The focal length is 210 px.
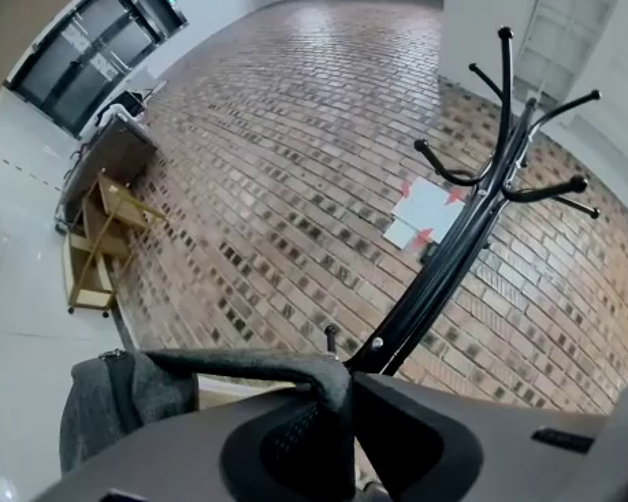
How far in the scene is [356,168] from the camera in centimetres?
83.9

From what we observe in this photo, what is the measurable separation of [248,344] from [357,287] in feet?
1.52

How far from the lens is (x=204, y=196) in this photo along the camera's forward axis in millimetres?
1067

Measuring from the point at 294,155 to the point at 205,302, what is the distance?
2.570 ft

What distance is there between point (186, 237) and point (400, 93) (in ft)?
4.43

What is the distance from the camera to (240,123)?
122.3 centimetres

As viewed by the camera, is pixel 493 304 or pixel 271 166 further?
pixel 271 166

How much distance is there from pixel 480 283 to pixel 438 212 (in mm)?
295

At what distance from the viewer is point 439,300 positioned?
7.85 inches

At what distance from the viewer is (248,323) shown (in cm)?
75.2

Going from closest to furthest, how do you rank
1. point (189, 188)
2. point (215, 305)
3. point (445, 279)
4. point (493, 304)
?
point (445, 279)
point (493, 304)
point (215, 305)
point (189, 188)

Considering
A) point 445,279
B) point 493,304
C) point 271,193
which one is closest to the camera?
point 445,279

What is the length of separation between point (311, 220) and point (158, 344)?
96.1cm

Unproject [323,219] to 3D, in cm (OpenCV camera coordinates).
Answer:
(3.6, -12.3, 80.1)

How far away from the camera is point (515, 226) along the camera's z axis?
563 mm

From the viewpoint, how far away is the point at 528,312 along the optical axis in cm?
45.9

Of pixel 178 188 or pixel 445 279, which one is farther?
pixel 178 188

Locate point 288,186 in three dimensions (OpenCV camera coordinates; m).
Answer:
(-0.117, -0.284, 0.910)

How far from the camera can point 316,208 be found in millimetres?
827

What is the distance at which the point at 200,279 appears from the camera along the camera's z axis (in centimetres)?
88.9

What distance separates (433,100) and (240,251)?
121.3cm

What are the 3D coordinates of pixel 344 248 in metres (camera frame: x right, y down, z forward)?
(0.108, -0.011, 0.737)

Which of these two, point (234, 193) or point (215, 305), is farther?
point (234, 193)
